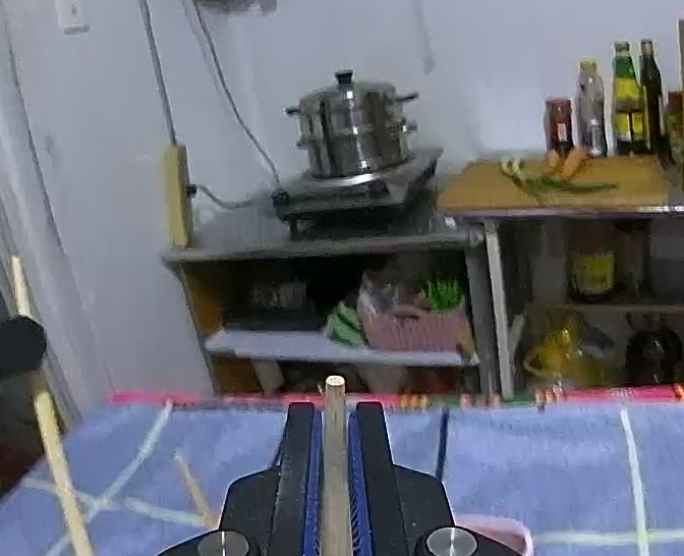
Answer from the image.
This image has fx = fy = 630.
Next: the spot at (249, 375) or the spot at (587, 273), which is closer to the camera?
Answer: That would be the spot at (587, 273).
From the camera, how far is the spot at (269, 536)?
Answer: 0.3 feet.
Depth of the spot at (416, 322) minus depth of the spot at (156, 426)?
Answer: Approximately 2.0 feet.
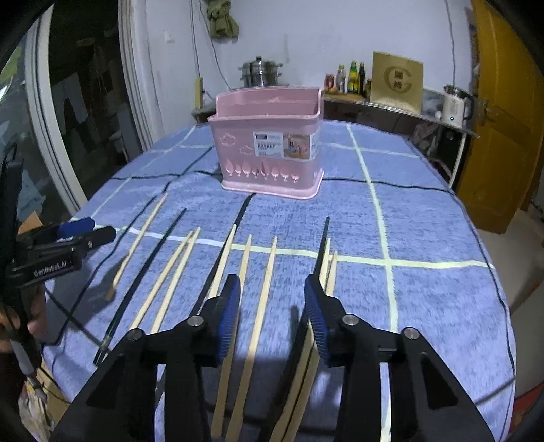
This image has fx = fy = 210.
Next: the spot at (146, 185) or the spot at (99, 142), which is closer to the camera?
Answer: That would be the spot at (146, 185).
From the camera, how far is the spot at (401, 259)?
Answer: 0.6 feet.
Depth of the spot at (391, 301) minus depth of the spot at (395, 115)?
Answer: Approximately -3.2 feet.
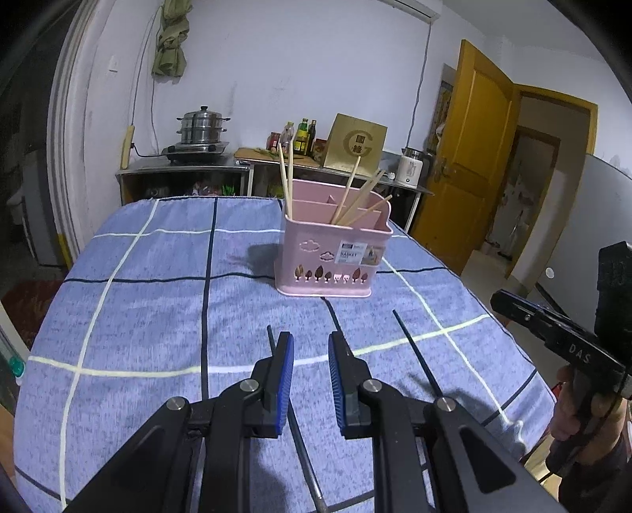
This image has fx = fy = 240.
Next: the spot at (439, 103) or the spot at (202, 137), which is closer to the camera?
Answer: That would be the spot at (202, 137).
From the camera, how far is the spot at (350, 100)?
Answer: 4.4 feet.
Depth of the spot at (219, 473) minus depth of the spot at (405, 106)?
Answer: Approximately -4.4 feet.
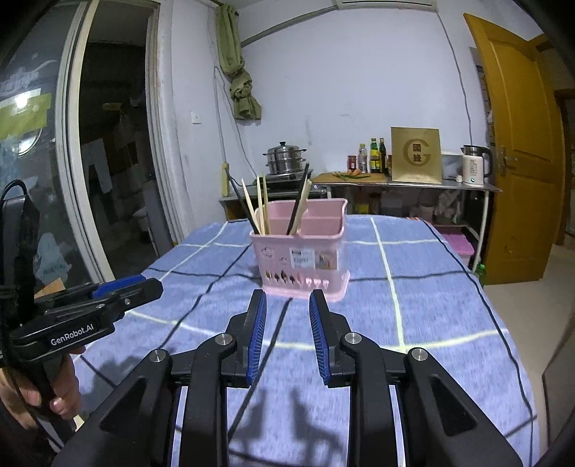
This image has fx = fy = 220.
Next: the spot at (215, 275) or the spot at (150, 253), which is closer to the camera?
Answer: That would be the spot at (215, 275).
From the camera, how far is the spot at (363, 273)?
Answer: 1.3 feet.
